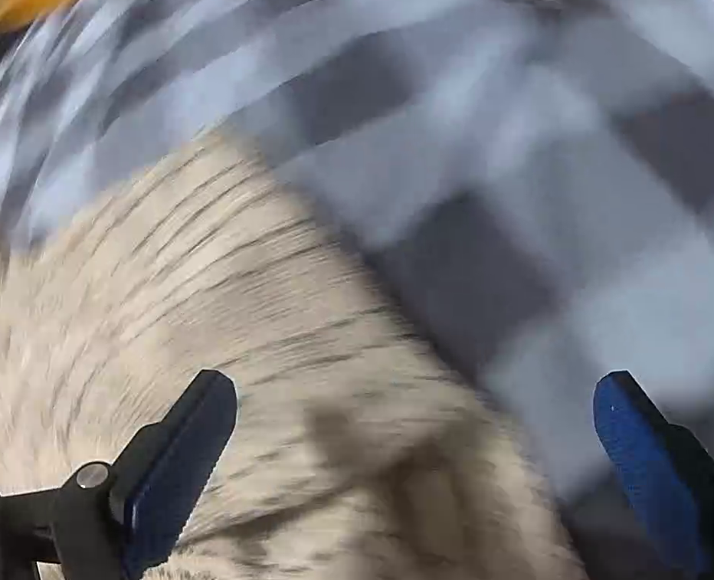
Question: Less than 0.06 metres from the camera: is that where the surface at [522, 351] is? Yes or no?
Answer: No

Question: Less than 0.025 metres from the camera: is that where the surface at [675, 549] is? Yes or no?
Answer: No

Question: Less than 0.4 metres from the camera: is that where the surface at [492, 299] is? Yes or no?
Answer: Yes

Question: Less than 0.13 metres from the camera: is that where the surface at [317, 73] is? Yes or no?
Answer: No

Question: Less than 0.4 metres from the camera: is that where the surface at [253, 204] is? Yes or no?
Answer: Yes

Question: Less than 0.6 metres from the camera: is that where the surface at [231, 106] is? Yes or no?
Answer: Yes

